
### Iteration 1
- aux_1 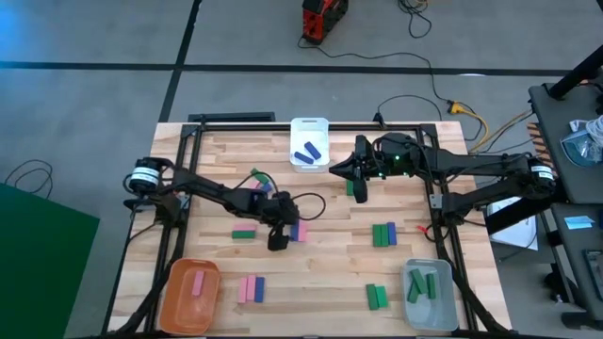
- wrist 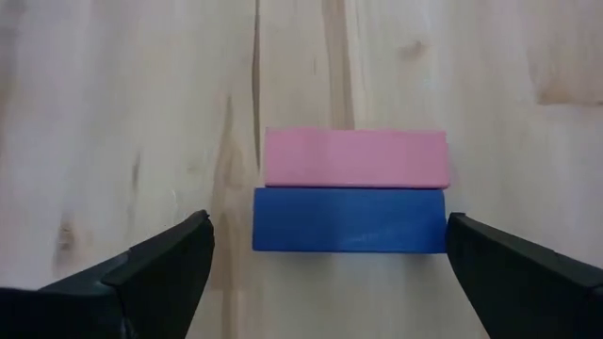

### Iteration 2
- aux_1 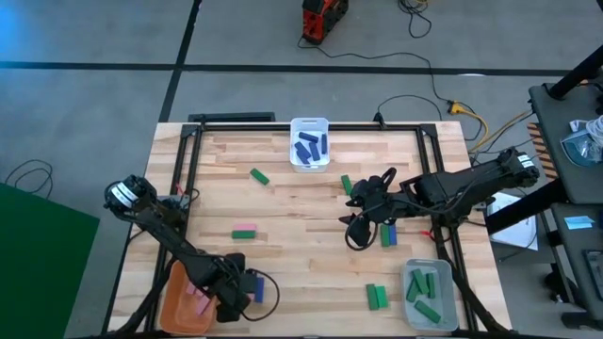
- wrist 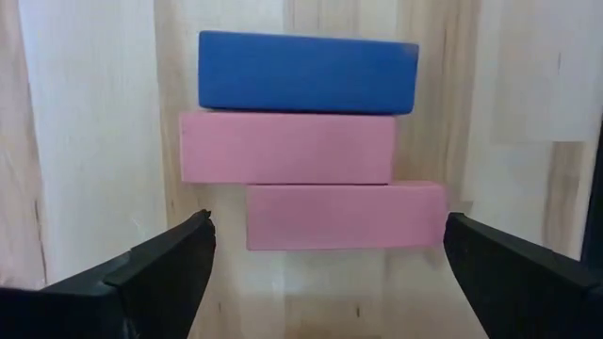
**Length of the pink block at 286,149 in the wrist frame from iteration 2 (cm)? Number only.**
7.4

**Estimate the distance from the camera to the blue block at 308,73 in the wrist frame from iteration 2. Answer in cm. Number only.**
10.3

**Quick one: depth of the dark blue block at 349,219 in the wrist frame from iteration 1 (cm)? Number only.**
11.7

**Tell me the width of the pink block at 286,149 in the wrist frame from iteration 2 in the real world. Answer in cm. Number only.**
2.4

